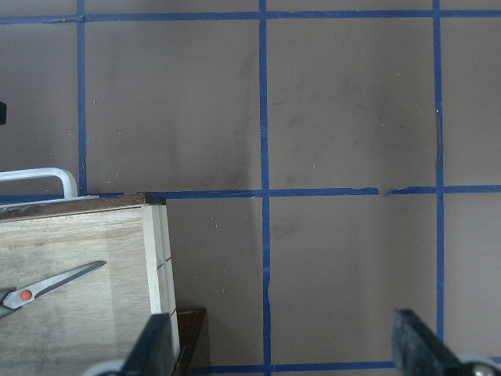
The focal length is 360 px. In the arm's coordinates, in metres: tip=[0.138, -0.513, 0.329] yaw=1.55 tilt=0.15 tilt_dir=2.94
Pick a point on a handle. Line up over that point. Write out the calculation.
Handle: pixel (68, 182)
Where the gripper would land: (257, 243)
Offset right in the image ≈ -0.223 m
Offset up in the image ≈ 0.083 m
Image right, in the arm's axes = (cos(yaw), sin(yaw)) = (cos(1.55), sin(1.55)) = (0.021, 1.000)
Image up, in the arm's axes = (-sin(yaw), cos(yaw)) = (-1.000, 0.021)
Move = offset right × image right + offset up × image up = -0.223 × (0.021, 1.000) + 0.083 × (-1.000, 0.021) = (-0.088, -0.221) m
New position = tip + move = (0.138, -0.513) + (-0.088, -0.221) = (0.050, -0.734) m
Length of the move = √((-0.088)² + (-0.221)²) = 0.238 m
Already lined up (within 0.02 m)? 0.238 ≥ 0.02, so no
